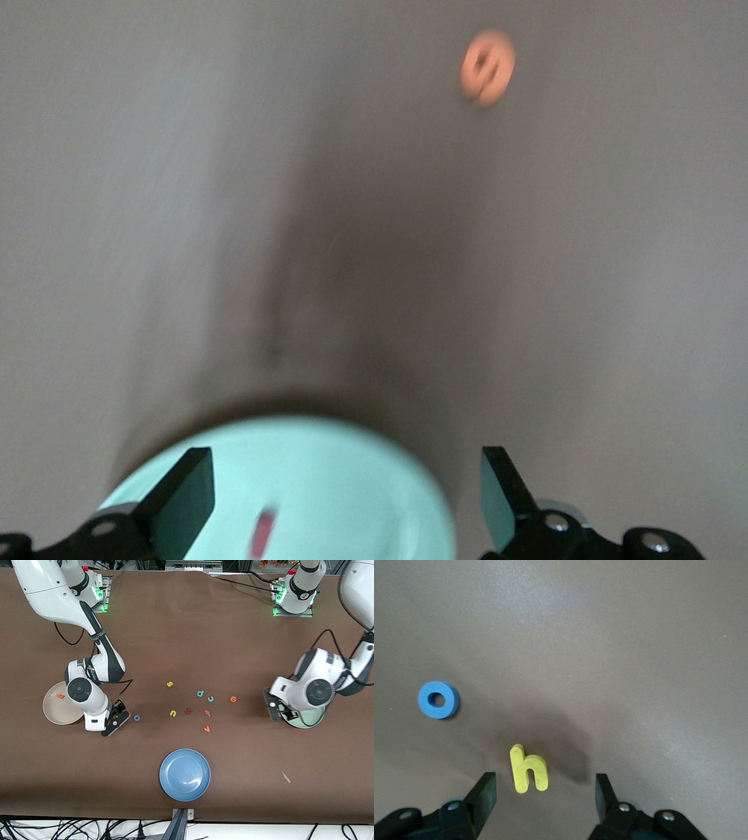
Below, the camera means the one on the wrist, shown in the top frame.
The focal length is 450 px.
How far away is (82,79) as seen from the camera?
18.8 cm

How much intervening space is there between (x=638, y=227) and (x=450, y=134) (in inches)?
5.00

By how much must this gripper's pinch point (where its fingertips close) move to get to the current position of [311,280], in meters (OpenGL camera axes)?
(-0.023, 0.065, -0.063)

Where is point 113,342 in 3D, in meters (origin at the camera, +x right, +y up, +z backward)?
(-0.125, -0.027, -0.214)

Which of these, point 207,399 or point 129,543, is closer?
point 129,543

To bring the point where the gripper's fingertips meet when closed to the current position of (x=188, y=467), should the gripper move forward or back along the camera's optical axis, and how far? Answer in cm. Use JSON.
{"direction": "back", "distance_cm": 3.2}

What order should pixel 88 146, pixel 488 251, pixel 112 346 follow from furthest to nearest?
1. pixel 488 251
2. pixel 112 346
3. pixel 88 146

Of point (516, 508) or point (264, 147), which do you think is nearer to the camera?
point (516, 508)

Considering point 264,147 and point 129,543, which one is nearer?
point 129,543

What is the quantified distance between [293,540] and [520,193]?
227 millimetres

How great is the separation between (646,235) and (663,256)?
1.9cm

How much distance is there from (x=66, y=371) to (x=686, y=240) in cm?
34.4

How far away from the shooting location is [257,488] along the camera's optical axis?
0.238 meters

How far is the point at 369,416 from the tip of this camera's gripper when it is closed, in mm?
87

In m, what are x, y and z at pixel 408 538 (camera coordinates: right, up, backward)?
(0.018, -0.145, -0.258)

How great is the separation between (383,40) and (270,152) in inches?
2.94

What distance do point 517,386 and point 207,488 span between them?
184mm

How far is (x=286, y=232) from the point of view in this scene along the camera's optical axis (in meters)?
0.220

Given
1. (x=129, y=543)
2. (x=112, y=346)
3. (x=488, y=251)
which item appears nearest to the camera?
(x=129, y=543)

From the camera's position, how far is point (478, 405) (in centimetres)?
26.4

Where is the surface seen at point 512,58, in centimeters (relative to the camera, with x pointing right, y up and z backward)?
(6.7, 11.3, -22.4)

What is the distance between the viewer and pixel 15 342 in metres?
0.205

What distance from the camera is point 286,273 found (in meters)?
0.224

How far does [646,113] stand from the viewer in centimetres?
24.6

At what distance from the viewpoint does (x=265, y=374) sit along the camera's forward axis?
233mm

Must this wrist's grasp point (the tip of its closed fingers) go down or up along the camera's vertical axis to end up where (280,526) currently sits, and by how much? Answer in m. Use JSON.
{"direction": "down", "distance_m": 0.070}

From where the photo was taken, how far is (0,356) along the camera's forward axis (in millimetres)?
205
